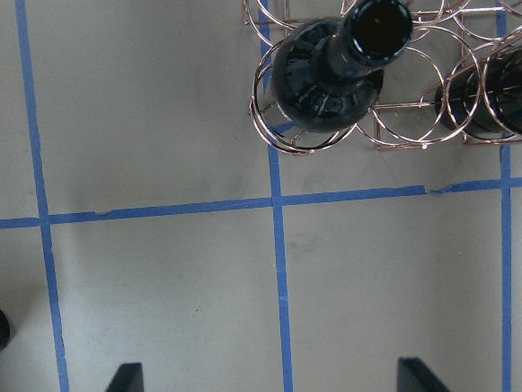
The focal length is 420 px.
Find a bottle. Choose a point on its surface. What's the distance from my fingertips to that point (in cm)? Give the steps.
Where the fingertips would meet: at (267, 369), depth ≈ 16.0 cm
Bottle: at (331, 60), depth ≈ 20.7 cm
Ahead = object depth - fingertip depth = 20.7 - 16.0 = 4.7 cm
Right of the fingertips ≈ 3.5 cm
Down from the fingertips ≈ -13.6 cm
Total distance = √(ahead² + right² + down²) = √(4.7² + 3.5² + (-13.6)²) = 14.8 cm
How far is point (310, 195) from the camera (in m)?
0.431
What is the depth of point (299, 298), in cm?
44.3
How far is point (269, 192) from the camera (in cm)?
43.2
